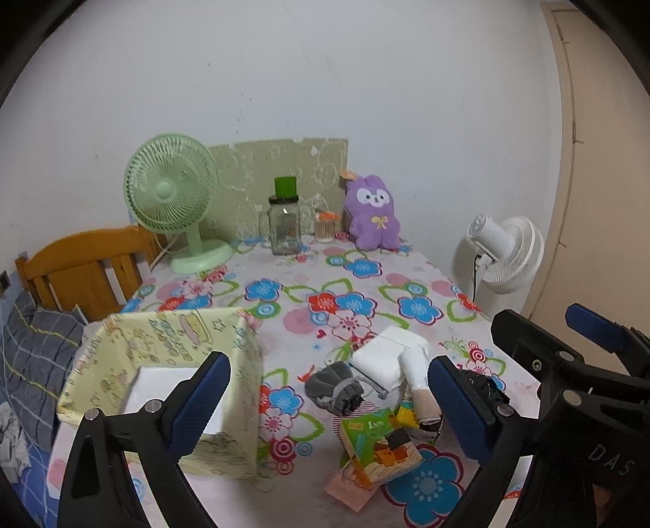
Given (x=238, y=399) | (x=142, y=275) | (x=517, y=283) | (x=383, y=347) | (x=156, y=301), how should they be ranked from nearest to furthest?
(x=238, y=399) < (x=383, y=347) < (x=156, y=301) < (x=517, y=283) < (x=142, y=275)

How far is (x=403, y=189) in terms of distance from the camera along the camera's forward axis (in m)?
0.710

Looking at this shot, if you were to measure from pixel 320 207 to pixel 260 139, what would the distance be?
0.262 metres

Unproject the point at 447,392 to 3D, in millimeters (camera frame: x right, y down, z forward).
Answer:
(50, 45, 89)

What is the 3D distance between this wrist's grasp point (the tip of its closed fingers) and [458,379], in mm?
70

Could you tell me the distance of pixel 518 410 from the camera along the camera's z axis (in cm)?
21.6

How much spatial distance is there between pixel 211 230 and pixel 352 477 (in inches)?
27.38

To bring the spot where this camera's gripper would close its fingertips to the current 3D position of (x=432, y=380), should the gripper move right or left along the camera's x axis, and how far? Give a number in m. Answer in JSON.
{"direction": "right", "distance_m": 0.050}

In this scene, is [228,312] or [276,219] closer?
[228,312]

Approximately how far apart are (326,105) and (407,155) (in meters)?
0.282

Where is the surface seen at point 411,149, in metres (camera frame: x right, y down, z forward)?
(0.255, -0.405, 0.647)

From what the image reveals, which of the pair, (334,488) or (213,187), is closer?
(334,488)

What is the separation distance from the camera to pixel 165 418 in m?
0.061

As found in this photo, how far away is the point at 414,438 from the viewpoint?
214mm

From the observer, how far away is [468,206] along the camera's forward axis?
30.42 inches

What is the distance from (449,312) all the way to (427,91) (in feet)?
2.165

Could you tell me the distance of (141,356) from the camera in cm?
25.4

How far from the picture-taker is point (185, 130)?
1.649ft

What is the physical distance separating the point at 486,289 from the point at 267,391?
1.100 meters

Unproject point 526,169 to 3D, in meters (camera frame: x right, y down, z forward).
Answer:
(0.841, -0.482, 0.719)

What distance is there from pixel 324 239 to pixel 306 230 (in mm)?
87

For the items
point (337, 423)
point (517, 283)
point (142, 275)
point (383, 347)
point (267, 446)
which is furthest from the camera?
point (142, 275)

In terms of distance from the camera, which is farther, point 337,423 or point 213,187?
point 213,187

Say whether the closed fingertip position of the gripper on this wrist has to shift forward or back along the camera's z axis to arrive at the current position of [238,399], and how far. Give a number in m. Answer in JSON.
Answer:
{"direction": "forward", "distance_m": 0.033}

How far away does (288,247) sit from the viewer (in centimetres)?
59.1

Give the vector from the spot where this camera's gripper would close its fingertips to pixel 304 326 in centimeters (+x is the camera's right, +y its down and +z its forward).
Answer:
(-3.5, 3.0, 24.6)

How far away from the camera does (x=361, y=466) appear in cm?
16.8
